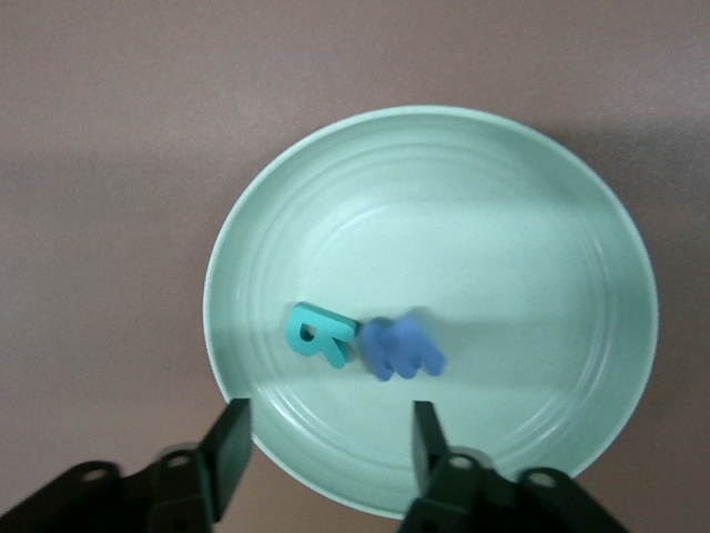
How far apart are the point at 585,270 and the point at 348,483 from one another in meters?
0.160

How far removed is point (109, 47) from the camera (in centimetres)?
20.2

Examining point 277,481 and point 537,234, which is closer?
point 537,234

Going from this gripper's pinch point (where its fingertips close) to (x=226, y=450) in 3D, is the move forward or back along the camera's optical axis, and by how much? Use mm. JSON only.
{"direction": "back", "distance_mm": 34}

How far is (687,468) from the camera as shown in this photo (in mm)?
220

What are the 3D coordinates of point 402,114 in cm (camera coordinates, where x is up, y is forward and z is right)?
(6.1, 16.8, 1.7)

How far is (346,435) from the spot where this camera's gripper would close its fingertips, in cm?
7.5

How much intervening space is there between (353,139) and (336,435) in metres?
0.155

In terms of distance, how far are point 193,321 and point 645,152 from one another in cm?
23.5

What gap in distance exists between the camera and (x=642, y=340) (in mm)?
180

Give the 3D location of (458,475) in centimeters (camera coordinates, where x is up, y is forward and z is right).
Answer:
(-5.2, 10.9, 2.6)

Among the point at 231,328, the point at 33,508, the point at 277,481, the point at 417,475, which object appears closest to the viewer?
the point at 33,508

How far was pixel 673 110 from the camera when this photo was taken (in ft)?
0.586

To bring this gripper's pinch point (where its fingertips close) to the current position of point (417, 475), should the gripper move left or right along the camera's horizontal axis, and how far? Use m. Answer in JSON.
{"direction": "right", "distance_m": 0.029}

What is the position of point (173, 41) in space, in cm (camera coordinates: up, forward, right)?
(10.6, 19.8, -8.6)

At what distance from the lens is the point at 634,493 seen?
22.8 cm

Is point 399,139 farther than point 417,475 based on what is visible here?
Yes

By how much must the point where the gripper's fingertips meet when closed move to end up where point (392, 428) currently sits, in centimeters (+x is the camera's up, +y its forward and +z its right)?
(-2.2, 6.7, 2.8)

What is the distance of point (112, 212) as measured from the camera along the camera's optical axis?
0.740 ft

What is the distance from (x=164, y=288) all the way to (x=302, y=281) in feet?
0.261

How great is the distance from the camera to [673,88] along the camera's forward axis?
176mm

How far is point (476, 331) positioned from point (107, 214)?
201mm

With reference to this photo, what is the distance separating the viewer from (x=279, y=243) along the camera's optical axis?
207mm

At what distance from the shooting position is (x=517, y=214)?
0.191 m

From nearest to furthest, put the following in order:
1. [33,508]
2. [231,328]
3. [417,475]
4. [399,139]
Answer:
[33,508]
[417,475]
[399,139]
[231,328]

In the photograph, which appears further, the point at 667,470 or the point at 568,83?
the point at 667,470
